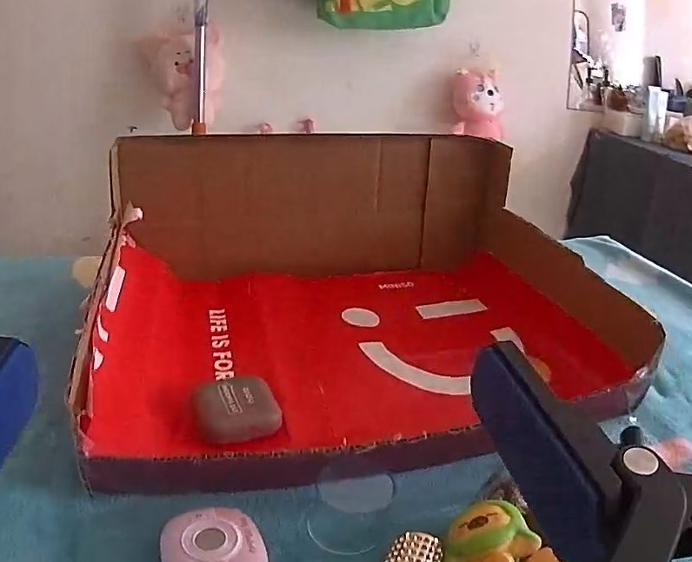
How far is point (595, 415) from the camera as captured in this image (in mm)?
321

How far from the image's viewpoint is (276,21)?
1176 millimetres

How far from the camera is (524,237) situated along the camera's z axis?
0.467 metres

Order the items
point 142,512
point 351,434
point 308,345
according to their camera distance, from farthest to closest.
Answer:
point 308,345 → point 351,434 → point 142,512

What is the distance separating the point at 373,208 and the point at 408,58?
94.0cm

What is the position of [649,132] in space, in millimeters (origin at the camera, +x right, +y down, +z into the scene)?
(927, -391, 1377)

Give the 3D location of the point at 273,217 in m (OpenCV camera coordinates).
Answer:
(-0.065, -0.056, 0.473)

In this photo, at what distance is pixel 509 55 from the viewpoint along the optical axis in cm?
133.7

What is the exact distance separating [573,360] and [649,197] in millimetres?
1092

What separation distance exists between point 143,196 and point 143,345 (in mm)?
148

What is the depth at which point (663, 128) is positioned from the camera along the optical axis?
53.77 inches

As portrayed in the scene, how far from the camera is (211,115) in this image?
1.167m

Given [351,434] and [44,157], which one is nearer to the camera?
[351,434]

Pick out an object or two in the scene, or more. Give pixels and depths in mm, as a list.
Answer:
- pink round case (215, 555): 204 mm
- grey case (236, 409): 301 mm
- cardboard box (309, 195): 473 mm

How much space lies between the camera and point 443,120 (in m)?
1.374

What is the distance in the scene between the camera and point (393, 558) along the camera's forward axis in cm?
21.9

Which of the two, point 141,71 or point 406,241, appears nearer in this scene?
point 406,241

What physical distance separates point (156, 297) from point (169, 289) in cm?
3.3
